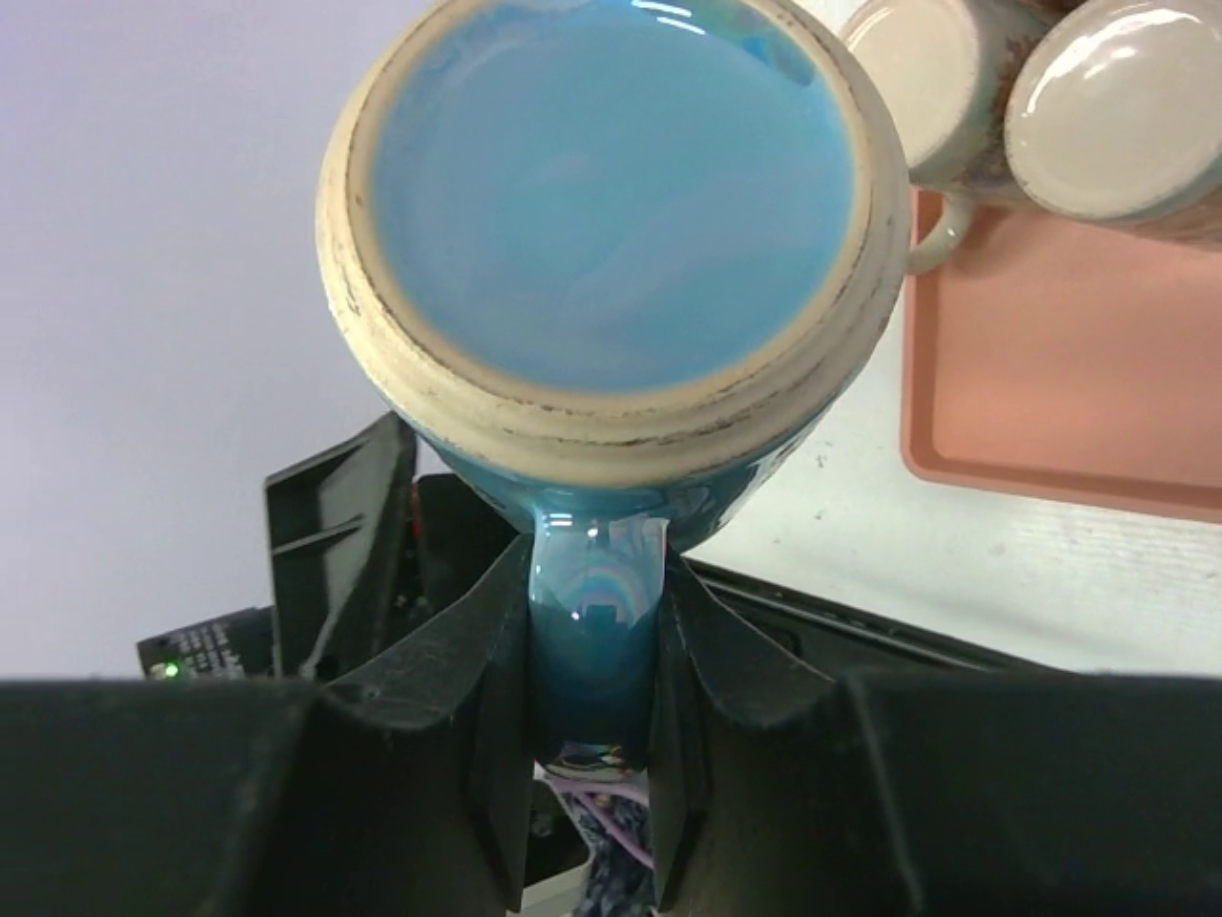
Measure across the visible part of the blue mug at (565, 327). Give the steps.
True size ≈ 7.3 cm
Edge pixels: (319, 192), (789, 451)
Size in pixels = √((789 - 319)² + (451 - 192)²) = 537 px
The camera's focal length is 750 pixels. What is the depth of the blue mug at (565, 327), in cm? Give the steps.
Depth = focal length · true size / size in pixels = 750 · 7.3 / 537 = 10.2 cm
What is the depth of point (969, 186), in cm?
33.5
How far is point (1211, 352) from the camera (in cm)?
35.1
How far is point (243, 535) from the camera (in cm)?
71.2
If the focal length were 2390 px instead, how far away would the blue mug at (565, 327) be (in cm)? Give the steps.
Depth = focal length · true size / size in pixels = 2390 · 7.3 / 537 = 32.5 cm
